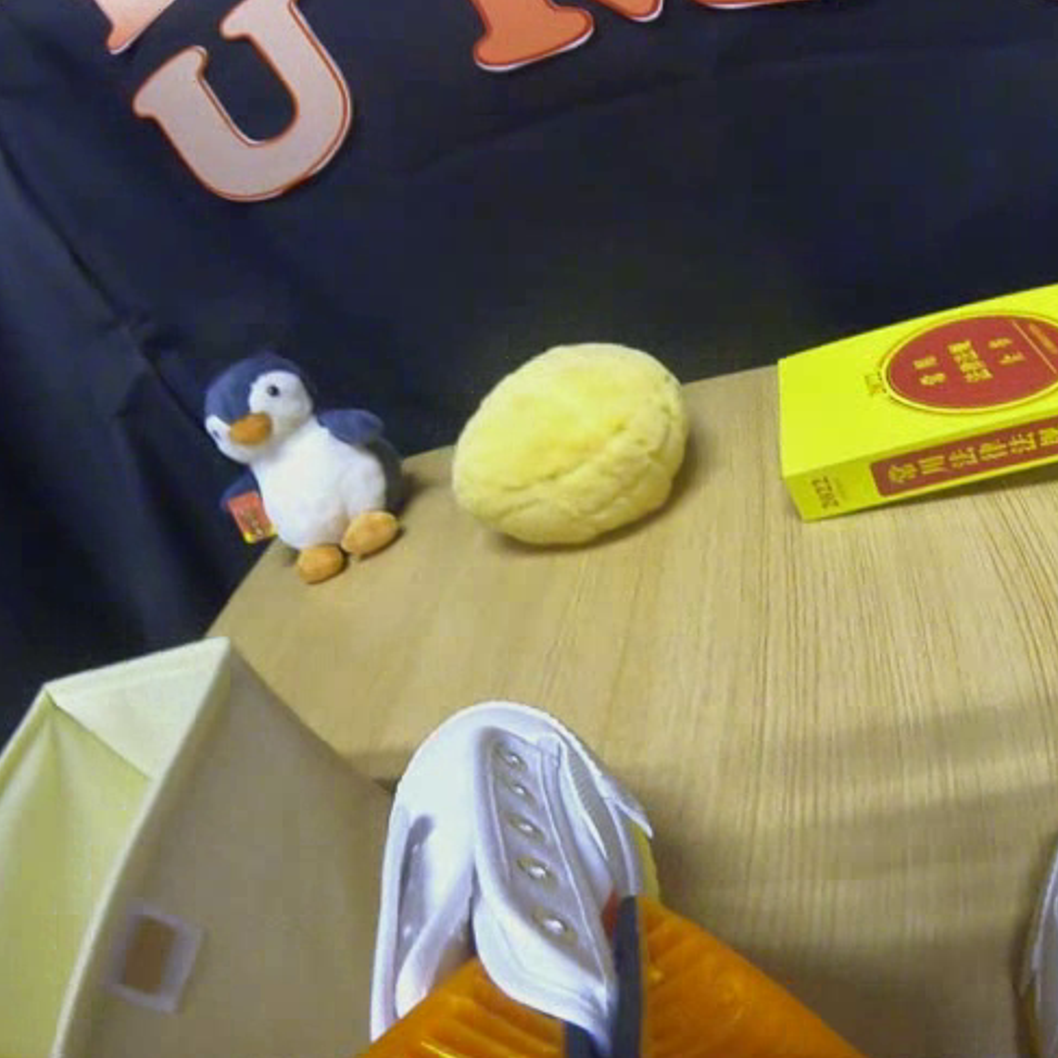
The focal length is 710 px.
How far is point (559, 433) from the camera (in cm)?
42.4
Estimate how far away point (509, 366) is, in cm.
74.8
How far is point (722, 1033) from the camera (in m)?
0.09
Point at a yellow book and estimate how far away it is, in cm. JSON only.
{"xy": [998, 385], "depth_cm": 34.7}
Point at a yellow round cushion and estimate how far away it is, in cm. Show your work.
Pixel: (572, 435)
Opposite edges: (457, 444), (685, 444)
Size in the image = 685 - 457 = 228 px
Actual size ~ 14.9 cm
Depth = focal length * actual size / size in the image = 710 * 14.9 / 228 = 46.4 cm
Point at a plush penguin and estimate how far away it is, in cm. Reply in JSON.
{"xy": [322, 461], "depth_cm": 56.7}
